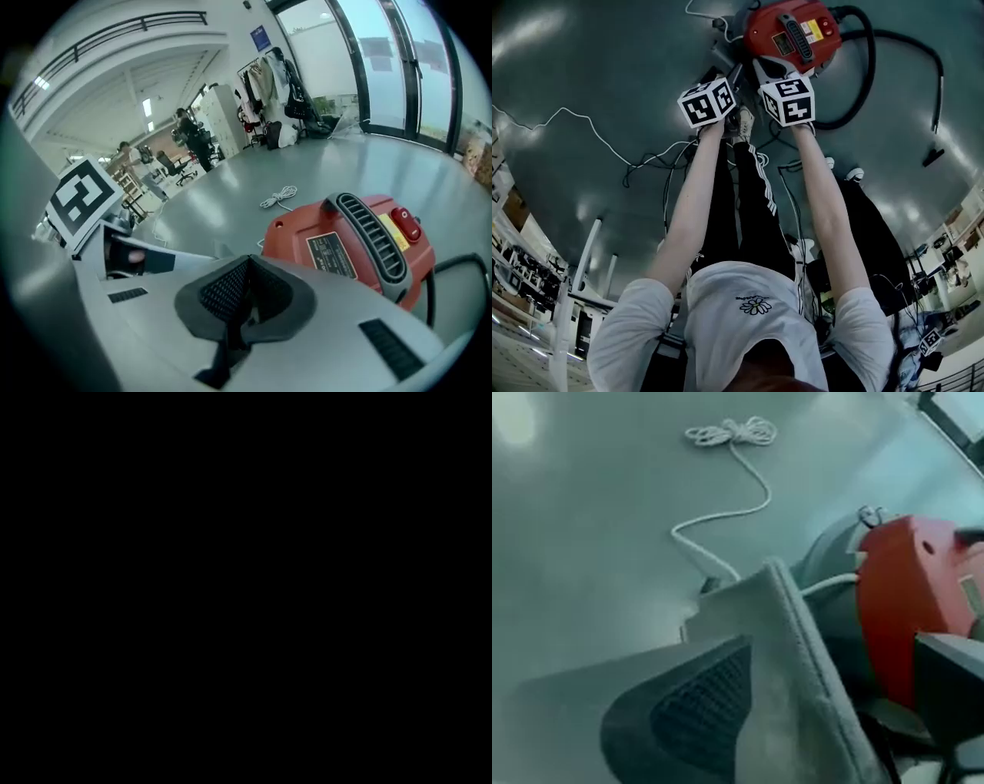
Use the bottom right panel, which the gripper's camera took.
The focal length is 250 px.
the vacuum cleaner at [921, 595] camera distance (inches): 5.1
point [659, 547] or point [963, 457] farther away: point [963, 457]
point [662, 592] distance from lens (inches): 19.9
